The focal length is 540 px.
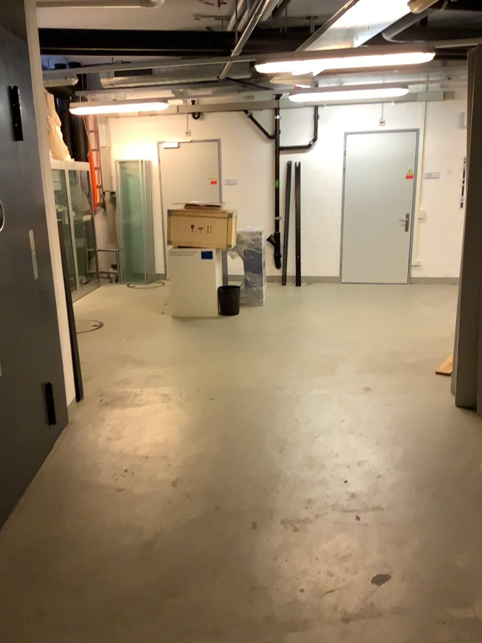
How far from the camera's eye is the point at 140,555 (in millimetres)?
2488

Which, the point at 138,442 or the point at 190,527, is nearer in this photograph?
the point at 190,527

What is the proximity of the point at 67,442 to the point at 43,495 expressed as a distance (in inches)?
25.0

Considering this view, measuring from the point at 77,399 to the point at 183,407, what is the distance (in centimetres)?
84

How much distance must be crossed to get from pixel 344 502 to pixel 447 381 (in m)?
2.06

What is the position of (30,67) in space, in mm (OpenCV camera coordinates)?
(-1240, -1456, 3164)

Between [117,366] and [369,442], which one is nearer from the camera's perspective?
[369,442]

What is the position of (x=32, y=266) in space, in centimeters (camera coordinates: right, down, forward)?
(-121, -28, 312)

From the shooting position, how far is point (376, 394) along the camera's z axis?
14.0ft

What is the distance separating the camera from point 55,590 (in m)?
2.28

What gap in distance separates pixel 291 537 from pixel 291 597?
0.39 metres

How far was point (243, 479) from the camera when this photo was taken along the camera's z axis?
311cm

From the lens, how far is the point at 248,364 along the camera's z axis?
491 cm

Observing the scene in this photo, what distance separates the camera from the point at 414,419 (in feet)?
12.5

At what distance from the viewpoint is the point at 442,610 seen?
214 cm

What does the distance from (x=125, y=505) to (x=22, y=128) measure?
7.06 ft

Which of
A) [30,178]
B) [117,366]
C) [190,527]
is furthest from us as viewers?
[117,366]

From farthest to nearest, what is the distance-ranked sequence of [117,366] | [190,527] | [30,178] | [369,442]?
[117,366] → [369,442] → [30,178] → [190,527]

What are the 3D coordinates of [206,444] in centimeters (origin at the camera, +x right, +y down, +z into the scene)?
(-22, 86, 353)

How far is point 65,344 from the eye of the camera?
3.84 m

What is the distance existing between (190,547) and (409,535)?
1.05 m

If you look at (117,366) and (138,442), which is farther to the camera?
(117,366)

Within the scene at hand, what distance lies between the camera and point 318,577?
232 cm
